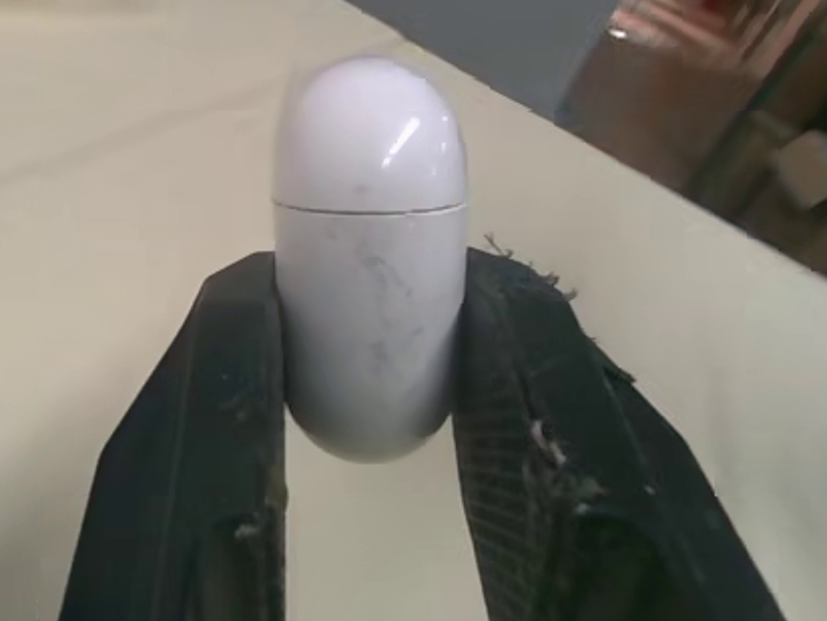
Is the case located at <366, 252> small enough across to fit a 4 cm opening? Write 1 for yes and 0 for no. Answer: 1
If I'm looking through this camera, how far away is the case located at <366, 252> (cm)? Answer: 7.5 cm
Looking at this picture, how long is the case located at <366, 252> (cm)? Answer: 4.1 cm
